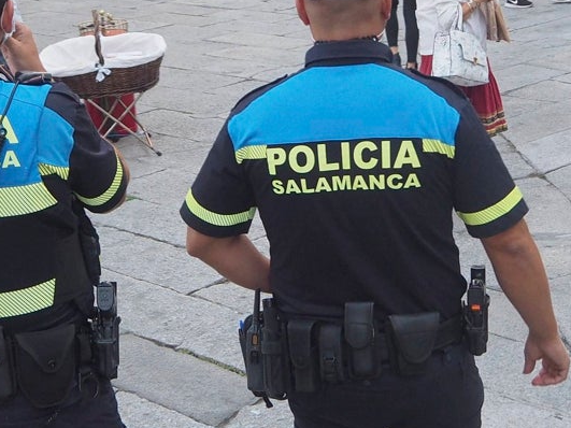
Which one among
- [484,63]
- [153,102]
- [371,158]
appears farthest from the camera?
[153,102]

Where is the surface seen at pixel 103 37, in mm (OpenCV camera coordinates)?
(-1060, -1034, 7257)

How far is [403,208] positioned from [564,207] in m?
3.84

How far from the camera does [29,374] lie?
242cm

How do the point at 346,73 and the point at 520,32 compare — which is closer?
the point at 346,73

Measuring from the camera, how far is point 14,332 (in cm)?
243

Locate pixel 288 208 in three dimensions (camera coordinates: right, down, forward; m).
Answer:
(0.01, -0.01, 2.53)

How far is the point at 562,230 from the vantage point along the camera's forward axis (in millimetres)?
5872

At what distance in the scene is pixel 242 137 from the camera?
2523 mm

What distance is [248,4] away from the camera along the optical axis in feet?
38.8

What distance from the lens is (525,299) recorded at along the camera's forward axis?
2652mm

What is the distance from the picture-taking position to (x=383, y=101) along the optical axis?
2.48m

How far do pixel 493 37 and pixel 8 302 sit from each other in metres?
4.54

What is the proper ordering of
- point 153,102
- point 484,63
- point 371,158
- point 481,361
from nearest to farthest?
point 371,158, point 481,361, point 484,63, point 153,102

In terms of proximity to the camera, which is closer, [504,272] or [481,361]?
[504,272]

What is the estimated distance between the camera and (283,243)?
8.46 ft

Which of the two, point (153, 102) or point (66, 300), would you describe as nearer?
point (66, 300)

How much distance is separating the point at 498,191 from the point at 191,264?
3224 millimetres

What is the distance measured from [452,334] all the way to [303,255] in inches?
13.7

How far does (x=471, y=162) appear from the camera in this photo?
2.51 m

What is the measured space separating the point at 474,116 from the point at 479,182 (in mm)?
134

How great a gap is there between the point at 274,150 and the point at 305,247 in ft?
0.70

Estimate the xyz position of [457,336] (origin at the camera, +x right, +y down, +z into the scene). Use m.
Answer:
(0.35, 0.25, 2.63)
